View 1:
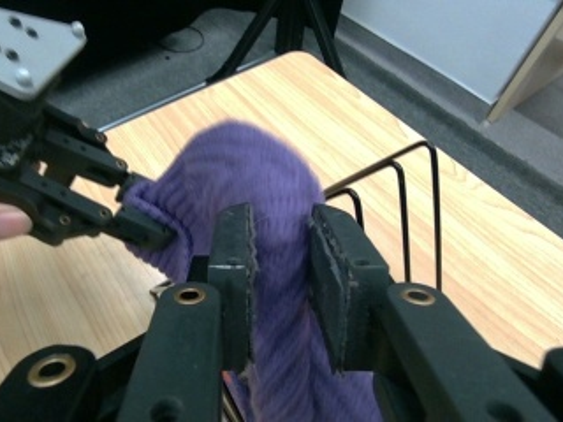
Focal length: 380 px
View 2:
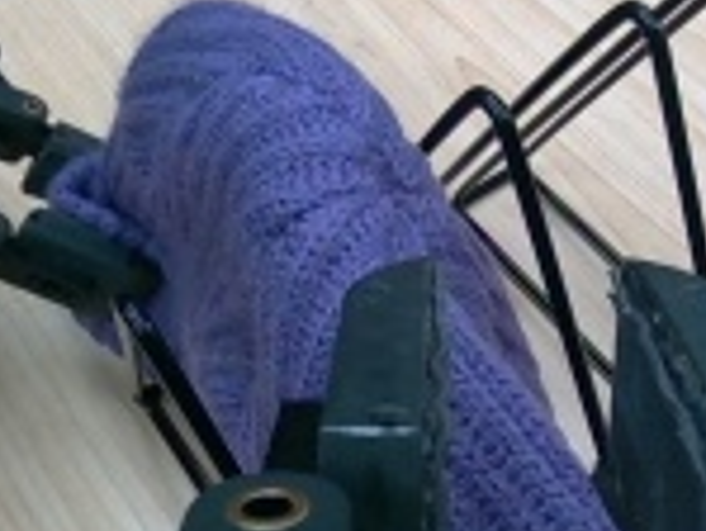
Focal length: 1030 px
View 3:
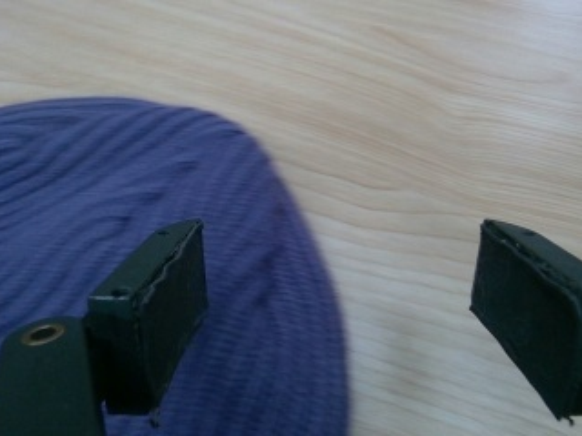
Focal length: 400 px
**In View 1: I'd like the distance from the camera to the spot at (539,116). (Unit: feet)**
The spot at (539,116) sits about 4.7 feet away.

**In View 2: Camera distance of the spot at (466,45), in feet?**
1.4 feet from the camera.

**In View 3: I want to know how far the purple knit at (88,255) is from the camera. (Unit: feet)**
Somewhere near 0.4 feet.

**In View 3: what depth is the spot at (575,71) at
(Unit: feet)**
0.6 feet or so.

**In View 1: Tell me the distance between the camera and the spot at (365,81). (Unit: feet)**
Around 4.9 feet.

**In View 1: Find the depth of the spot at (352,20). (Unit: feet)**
About 5.2 feet from the camera.

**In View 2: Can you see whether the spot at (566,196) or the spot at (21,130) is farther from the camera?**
the spot at (566,196)

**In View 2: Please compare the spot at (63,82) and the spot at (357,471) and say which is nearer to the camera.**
The spot at (357,471), I think.

